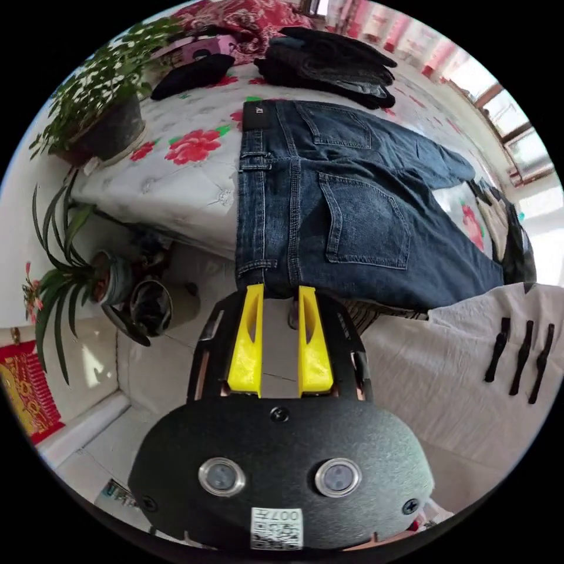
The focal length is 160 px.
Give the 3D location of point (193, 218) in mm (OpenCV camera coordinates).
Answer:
(-166, -126, 262)

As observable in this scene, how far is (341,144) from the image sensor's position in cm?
27.2

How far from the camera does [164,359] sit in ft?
3.081

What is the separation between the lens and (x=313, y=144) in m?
0.262

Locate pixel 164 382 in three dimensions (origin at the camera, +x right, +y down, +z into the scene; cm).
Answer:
(-89.5, 71.5, 92.3)

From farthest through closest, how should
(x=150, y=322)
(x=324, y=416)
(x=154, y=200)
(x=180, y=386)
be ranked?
1. (x=180, y=386)
2. (x=150, y=322)
3. (x=154, y=200)
4. (x=324, y=416)

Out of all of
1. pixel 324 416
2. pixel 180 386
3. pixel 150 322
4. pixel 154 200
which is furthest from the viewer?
pixel 180 386

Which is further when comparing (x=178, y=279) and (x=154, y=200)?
(x=178, y=279)

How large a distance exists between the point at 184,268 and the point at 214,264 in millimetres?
220

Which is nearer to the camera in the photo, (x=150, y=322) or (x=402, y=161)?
(x=402, y=161)

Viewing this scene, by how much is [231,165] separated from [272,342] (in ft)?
3.276

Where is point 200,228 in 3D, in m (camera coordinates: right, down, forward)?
(-0.160, -0.113, 0.281)

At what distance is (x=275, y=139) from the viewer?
25.8cm

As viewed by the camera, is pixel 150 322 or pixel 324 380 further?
pixel 150 322

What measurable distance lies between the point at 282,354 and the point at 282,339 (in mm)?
104

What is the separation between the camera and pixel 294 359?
1.072m

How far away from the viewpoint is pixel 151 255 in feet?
2.603

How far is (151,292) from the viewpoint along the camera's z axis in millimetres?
658

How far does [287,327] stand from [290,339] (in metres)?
0.084

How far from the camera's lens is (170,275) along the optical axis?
99.0 centimetres

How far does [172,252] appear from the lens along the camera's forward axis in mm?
995

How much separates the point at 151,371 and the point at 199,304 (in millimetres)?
695

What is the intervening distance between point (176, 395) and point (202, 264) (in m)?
1.019
